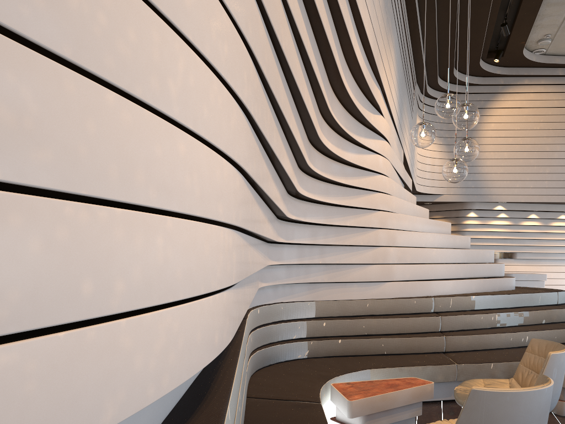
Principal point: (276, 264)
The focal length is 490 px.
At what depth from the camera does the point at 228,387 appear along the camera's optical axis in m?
1.65

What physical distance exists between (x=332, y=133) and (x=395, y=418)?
222 centimetres

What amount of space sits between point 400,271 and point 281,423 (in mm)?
2757

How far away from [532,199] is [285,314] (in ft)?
33.4

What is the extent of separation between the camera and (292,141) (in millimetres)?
2735

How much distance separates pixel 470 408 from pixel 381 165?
3.05 m

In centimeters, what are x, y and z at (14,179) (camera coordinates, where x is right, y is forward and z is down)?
(-31, 58, -10)

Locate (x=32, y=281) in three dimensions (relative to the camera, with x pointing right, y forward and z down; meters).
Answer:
(-0.31, 0.61, 0.02)

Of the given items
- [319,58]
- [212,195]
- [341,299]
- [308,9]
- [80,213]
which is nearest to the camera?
[80,213]

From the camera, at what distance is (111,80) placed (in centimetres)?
75

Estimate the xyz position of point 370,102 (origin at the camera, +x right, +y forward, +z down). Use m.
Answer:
(0.83, 4.33, -1.44)

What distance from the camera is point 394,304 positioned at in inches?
197

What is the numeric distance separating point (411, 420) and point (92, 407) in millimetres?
3423

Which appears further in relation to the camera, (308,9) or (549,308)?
(549,308)

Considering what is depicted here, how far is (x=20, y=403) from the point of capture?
596mm

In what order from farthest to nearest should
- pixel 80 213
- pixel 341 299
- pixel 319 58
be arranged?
pixel 341 299 → pixel 319 58 → pixel 80 213

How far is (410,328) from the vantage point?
493cm

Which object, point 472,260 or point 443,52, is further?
point 443,52

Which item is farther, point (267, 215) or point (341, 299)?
point (341, 299)

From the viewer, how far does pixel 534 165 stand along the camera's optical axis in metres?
12.1

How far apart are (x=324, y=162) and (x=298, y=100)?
55.5 inches

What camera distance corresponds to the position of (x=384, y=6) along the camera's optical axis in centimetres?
431

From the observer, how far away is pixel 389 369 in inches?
169
